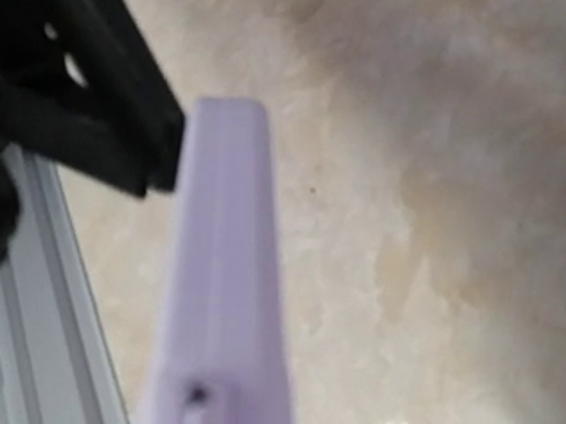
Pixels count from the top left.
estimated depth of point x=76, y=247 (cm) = 39
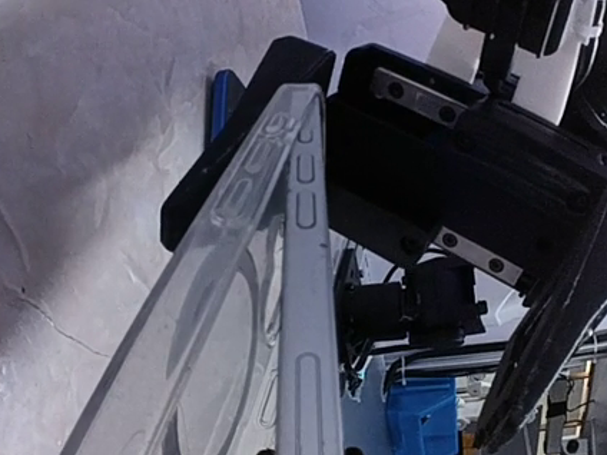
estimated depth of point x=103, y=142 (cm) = 18
